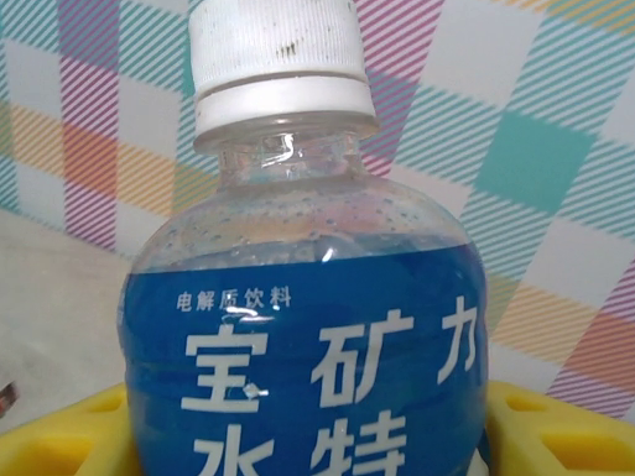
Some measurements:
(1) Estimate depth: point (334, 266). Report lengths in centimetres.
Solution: Looks like 6.1cm.
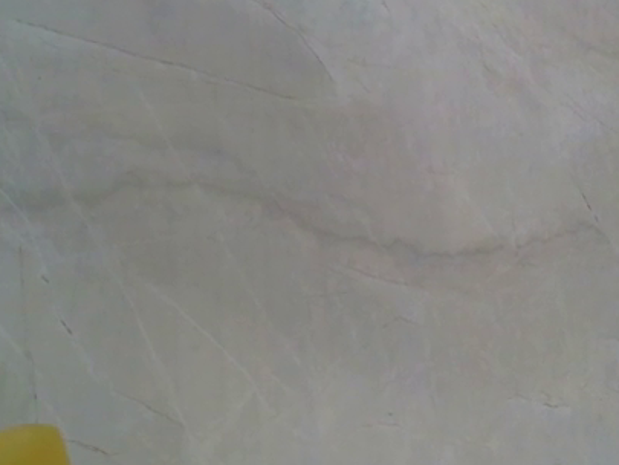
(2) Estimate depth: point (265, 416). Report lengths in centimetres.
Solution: Looks like 20.6cm.
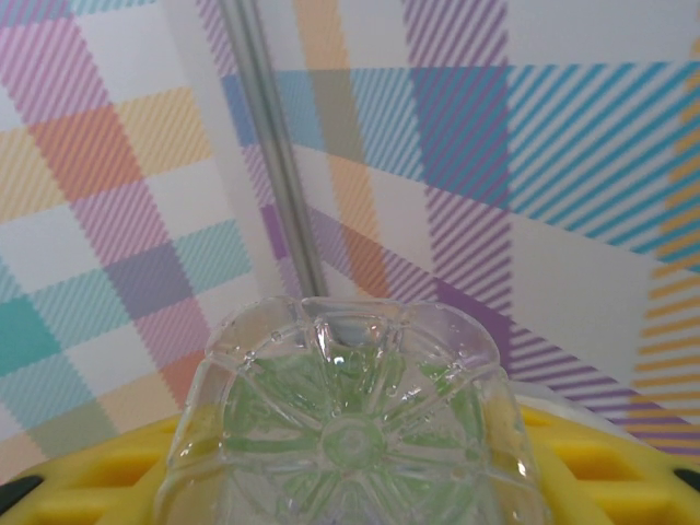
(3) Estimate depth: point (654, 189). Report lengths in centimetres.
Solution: Looks like 19.3cm.
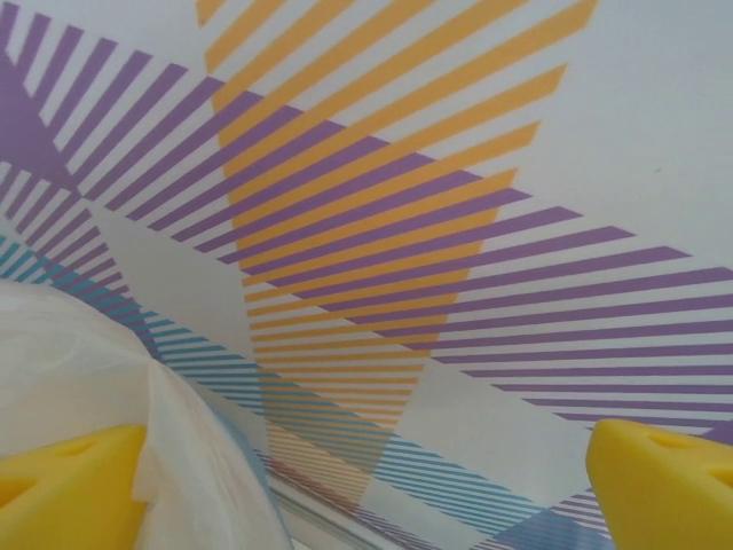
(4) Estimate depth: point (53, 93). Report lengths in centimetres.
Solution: Looks like 16.1cm.
